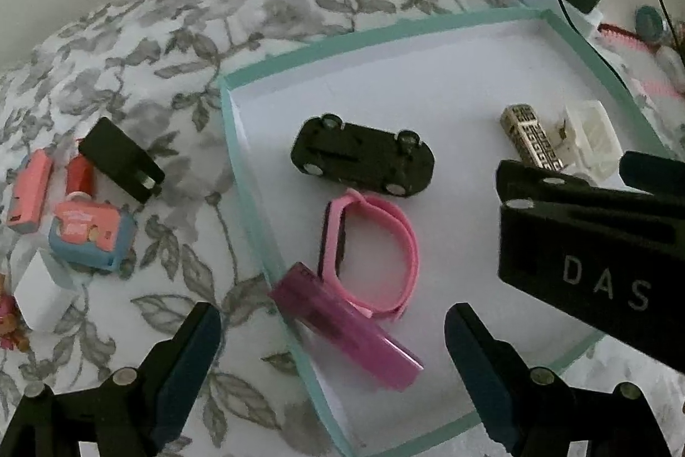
is the pink lighter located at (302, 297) narrow enough for a gripper opening of 0.03 m? yes
Along the camera's axes, how far is it from the black toy car located at (352, 154) to the pink lighter located at (302, 297) in each of left/right, up/down and forward/back? In m, please. left by 0.023 m, down by 0.065 m, back by 0.032 m
